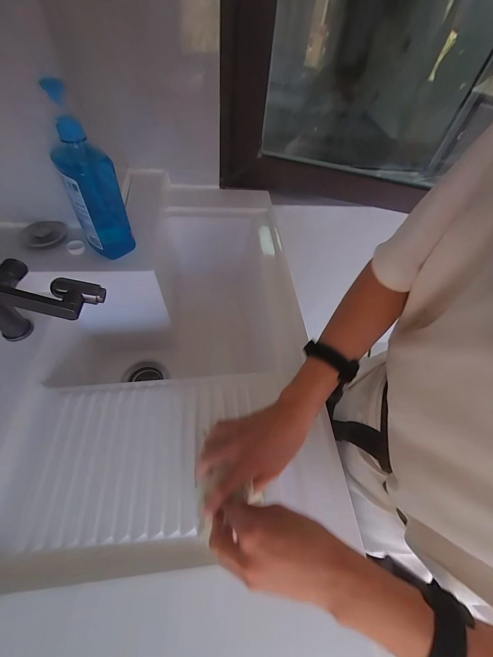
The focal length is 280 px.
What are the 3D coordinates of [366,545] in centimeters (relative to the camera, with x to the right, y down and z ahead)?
(17.0, 30.7, 40.1)

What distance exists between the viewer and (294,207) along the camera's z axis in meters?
0.890

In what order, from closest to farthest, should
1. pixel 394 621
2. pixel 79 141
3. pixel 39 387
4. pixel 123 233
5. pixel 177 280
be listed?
pixel 394 621, pixel 79 141, pixel 39 387, pixel 123 233, pixel 177 280

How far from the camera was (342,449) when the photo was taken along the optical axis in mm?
448

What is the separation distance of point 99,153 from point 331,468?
623mm

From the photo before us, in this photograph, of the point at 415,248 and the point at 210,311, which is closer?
the point at 415,248

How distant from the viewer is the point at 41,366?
0.603m

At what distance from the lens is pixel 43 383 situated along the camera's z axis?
1.571ft

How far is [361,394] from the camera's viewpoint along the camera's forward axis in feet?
1.383

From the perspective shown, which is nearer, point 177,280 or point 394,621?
point 394,621

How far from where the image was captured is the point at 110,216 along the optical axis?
531mm

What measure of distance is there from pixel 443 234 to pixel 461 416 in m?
0.173

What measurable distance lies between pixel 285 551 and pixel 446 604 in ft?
0.452

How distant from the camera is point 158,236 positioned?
2.411 feet

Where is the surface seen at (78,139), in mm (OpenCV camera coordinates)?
(-248, -279, 418)

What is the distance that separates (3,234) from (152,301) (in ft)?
1.015

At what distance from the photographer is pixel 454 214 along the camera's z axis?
10.44 inches

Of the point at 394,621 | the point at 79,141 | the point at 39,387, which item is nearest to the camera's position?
the point at 394,621

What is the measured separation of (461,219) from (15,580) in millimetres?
613

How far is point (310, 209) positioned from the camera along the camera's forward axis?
0.889 meters

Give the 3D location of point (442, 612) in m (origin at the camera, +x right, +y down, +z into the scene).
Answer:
(0.163, 0.235, 0.235)

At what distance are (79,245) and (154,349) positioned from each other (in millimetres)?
283

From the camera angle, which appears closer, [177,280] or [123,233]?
[123,233]
